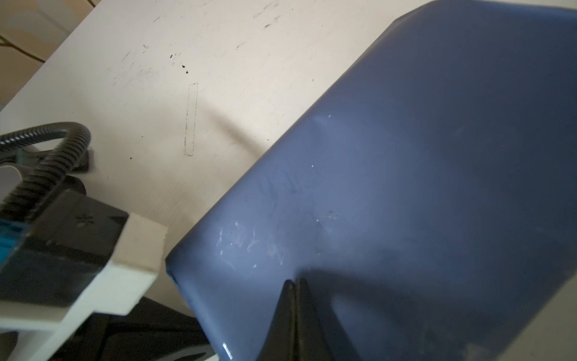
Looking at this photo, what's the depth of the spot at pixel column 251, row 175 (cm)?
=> 12 centimeters
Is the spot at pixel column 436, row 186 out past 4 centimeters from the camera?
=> yes
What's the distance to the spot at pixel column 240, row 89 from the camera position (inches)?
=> 9 inches
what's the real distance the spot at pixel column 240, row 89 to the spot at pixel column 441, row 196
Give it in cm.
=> 21 centimeters
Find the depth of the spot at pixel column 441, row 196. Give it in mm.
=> 90 millimeters
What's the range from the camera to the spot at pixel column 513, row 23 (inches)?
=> 4 inches
